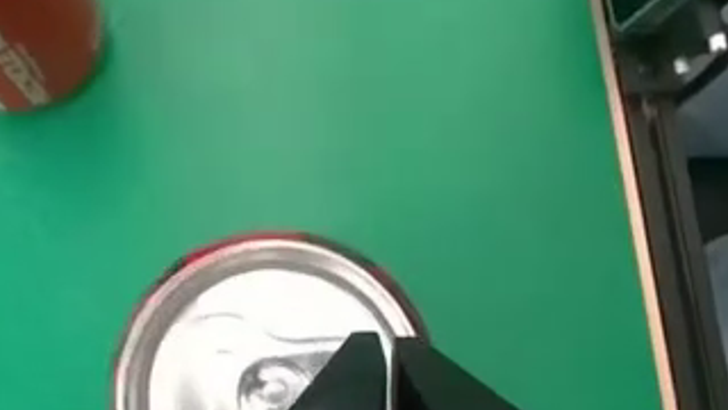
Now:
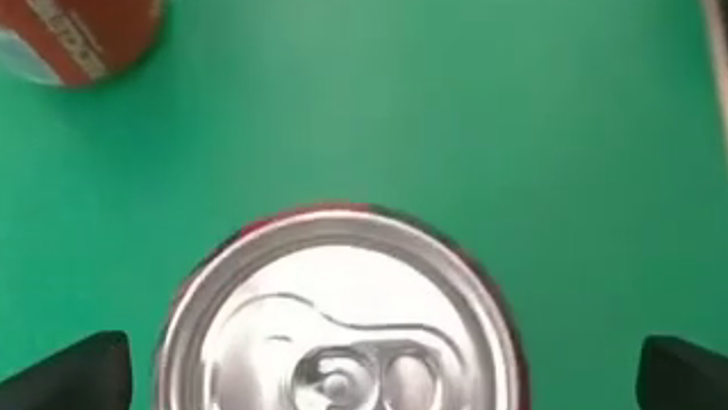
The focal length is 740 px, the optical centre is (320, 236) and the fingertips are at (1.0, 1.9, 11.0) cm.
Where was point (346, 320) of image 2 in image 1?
[282, 335]
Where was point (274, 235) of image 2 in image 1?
[214, 264]
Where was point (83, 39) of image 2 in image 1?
[27, 69]
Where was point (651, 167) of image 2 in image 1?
[553, 186]
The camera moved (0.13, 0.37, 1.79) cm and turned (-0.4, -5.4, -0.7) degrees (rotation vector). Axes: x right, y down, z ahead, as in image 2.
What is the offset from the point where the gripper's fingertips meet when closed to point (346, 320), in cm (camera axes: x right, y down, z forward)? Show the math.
Same point in image 1: (282, 335)
Lens distortion: small
Corrected for the turn = (282, 335) rotated by (0.4, 5.4, 0.7) degrees = (351, 330)
Disparity in y = 330 − 320 = 10 px
Pixels from centre = 330 − 236 = 94 px
Depth = (focal length × move down − pixels from centre × move ahead) ÷ disparity = (740 × 0.37 − 94 × 1.79) ÷ 10 = (273.8 − 168.26) ÷ 10 = 105.54 ÷ 10 = 10.6 cm
Right of the camera = (x − centre x) × depth ÷ focal length = (346 − 320) × 10.6 ÷ 740 = 0.4 cm
Down from the camera = (y − centre y) × depth ÷ focal length = (320 − 236) × 10.6 ÷ 740 = 1.2 cm
Offset = (right, down, depth) − fingertips = (0.4, 1.2, 10.6) − (1.0, 1.9, 11.0) = (-0.6, -0.7, -0.4) cm
Would closing now pinch that exact spot? yes
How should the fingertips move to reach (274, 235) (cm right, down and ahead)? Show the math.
Same point in image 1: (214, 264)
Lens distortion: small
Corrected for the turn = (214, 264) rotated by (0.4, 5.4, 0.7) degrees = (284, 258)
Disparity in y = 258 − 235 = 23 px
Pixels from centre = 258 − 236 = 22 px
Depth = (focal length × move down − pixels from centre × move ahead) ÷ disparity = (740 × 0.37 − 22 × 1.79) ÷ 23 = (273.8 − 39.38) ÷ 23 = 234.42 ÷ 23 = 10.2 cm
Right of the camera = (x − centre x) × depth ÷ focal length = (274 − 320) × 10.2 ÷ 740 = -0.6 cm
Down from the camera = (y − centre y) × depth ÷ focal length = (235 − 236) × 10.2 ÷ 740 = 0.0 cm
Offset = (right, down, depth) − fingertips = (-0.6, 0.0, 10.2) − (1.0, 1.9, 11.0) = (-1.6, -1.9, -0.8) cm
Would closing now pinch that exact spot? no
